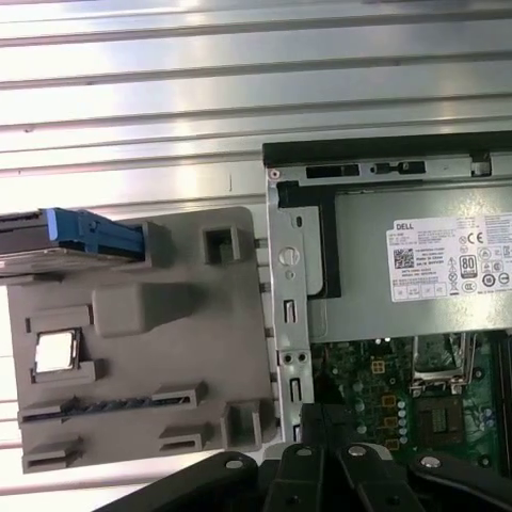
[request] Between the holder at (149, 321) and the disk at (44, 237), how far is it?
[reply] 7.0 centimetres.
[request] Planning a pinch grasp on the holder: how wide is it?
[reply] 21.8 centimetres.
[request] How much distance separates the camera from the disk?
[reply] 21.9 centimetres.
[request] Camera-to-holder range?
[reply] 23.8 centimetres.
